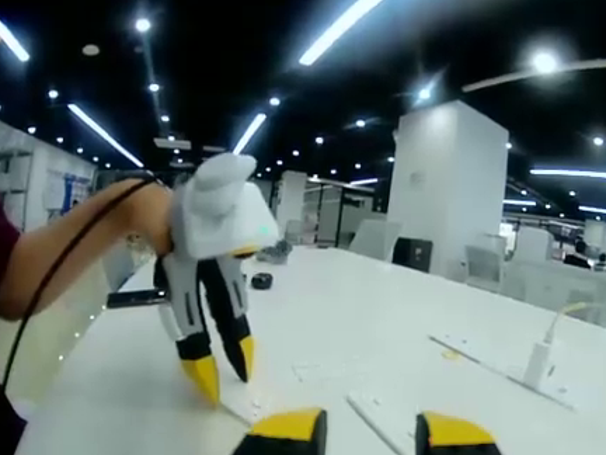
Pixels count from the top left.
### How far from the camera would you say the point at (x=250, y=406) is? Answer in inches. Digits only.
9.6

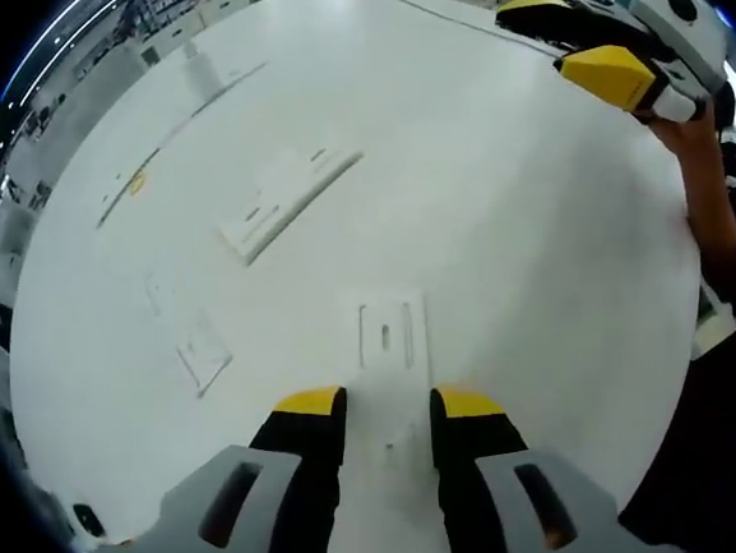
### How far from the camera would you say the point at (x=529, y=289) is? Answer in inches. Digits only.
5.6

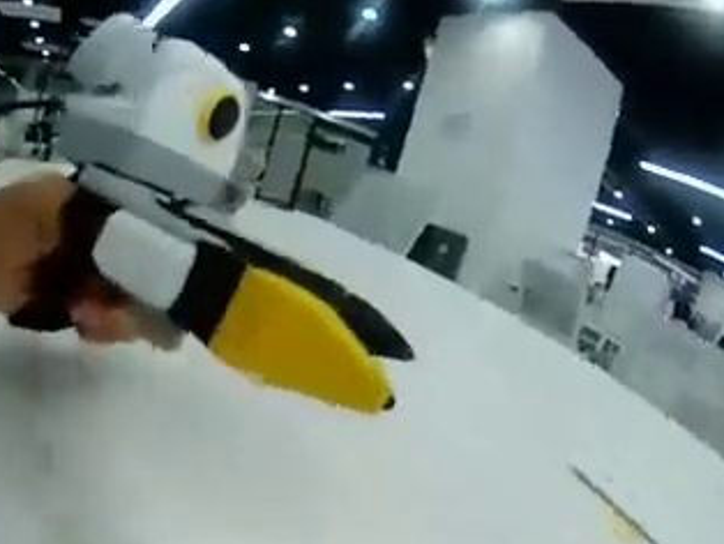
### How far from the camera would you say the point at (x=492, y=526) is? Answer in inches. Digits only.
8.7

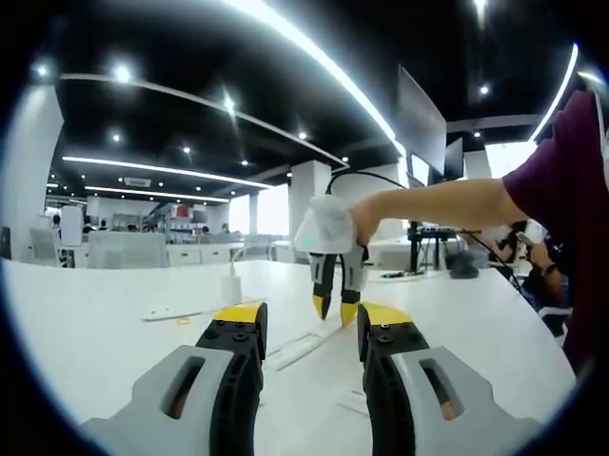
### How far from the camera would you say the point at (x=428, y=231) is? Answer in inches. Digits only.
28.4

